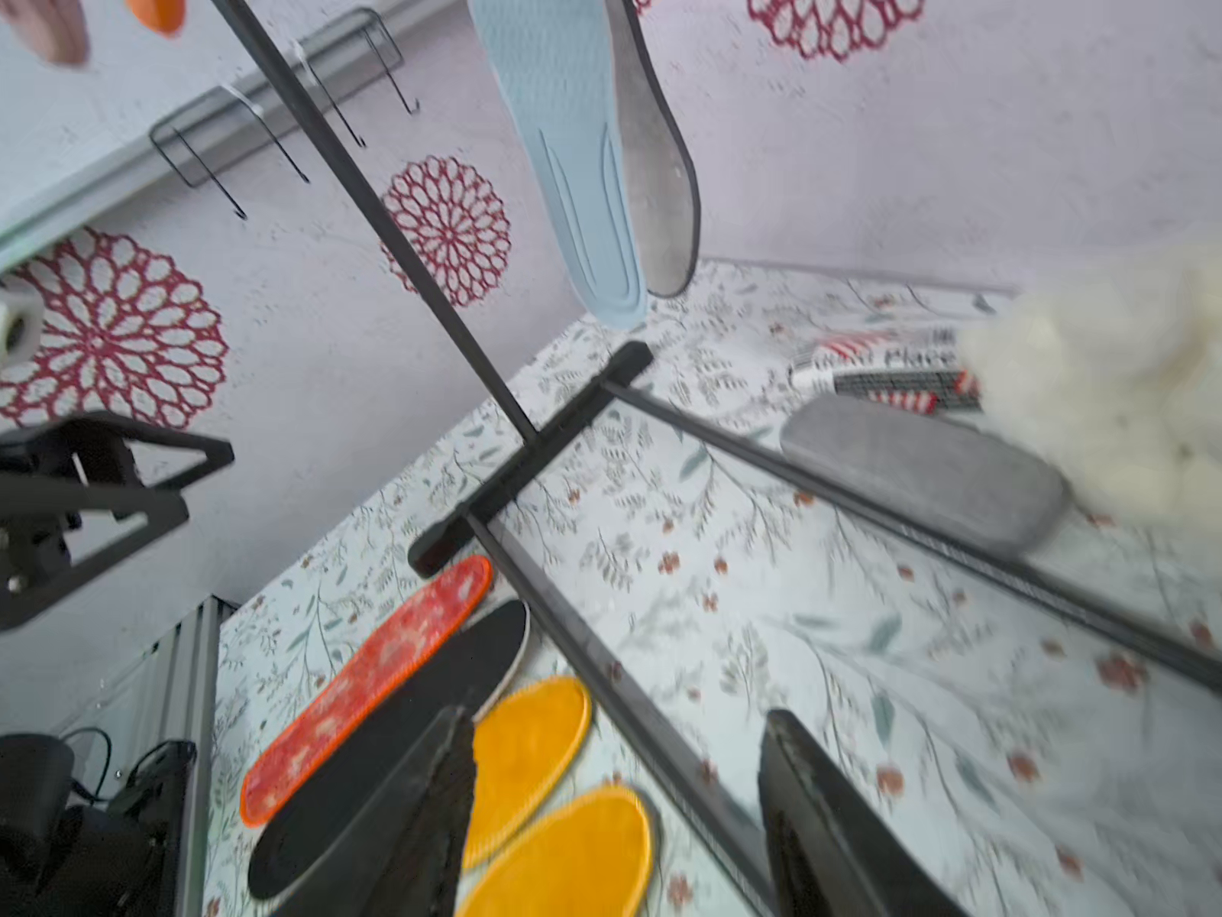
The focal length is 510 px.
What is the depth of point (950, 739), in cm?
23.9
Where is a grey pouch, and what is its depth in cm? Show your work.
Location: (934, 469)
Endpoints: (904, 516), (943, 421)
Span in pixels = √((943 − 904)² + (516 − 421)²) = 103 px
Physical span ≈ 6.0 cm
Depth = focal length × physical span ÷ span in pixels = 510 × 6.0 ÷ 103 = 29.7 cm
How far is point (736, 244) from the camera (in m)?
0.673
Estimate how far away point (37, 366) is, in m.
0.499
